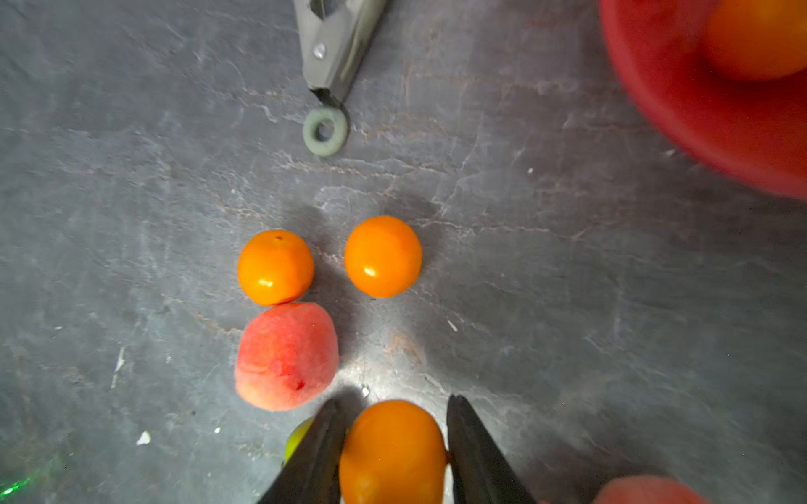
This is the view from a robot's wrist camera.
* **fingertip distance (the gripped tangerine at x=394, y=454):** 2.0 centimetres
